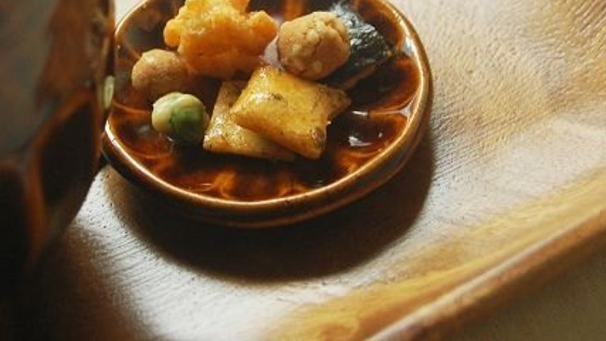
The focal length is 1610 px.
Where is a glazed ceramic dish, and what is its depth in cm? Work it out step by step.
Position in the image: (265, 181)
Opposite edges: (107, 137), (429, 86)
Apparent span = √((429 - 107)² + (137 - 86)²) = 326 px
Physical span ≈ 9.2 cm
Depth = focal length × physical span / apparent span = 1610 × 9.2 / 326 = 45.4 cm
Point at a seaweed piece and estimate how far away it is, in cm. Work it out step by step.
Position in the image: (360, 49)
Opposite edges: (355, 84), (359, 14)
Apparent span = √((359 - 355)² + (84 - 14)²) = 70 px
Physical span ≈ 2.0 cm
Depth = focal length × physical span / apparent span = 1610 × 2.0 / 70 = 46.0 cm
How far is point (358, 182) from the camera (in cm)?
43.1
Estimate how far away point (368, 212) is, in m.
0.438
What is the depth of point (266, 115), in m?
0.444
